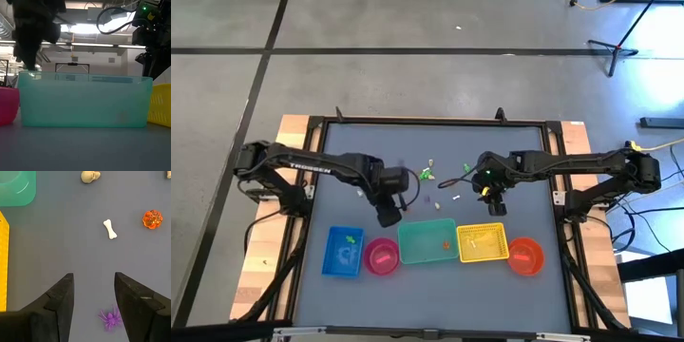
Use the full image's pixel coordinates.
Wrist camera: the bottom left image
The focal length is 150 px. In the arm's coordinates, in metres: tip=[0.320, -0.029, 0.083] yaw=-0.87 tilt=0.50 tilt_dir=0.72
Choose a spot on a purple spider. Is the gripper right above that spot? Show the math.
Purple spider: pixel (110, 318)
Going straight down, the gripper lands at: (87, 280)
Offset right in the image ≈ 0.029 m
Offset up in the image ≈ -0.046 m
Image right, in the arm's axes = (cos(yaw), sin(yaw)) = (cos(-0.87), sin(-0.87)) = (0.645, -0.764)
Image up, in the arm's axes = (-sin(yaw), cos(yaw)) = (0.764, 0.645)
Move = offset right × image right + offset up × image up = 0.029 × (0.645, -0.764) + (-0.046) × (0.764, 0.645) = (-0.016, -0.052) m
Goal = tip + move = (0.320, -0.029) + (-0.016, -0.052) = (0.304, -0.081) m
Length of the move = √((-0.016)² + (-0.052)²) = 0.054 m
Lined up (within 0.02 m)? 0.054 ≥ 0.02, so no
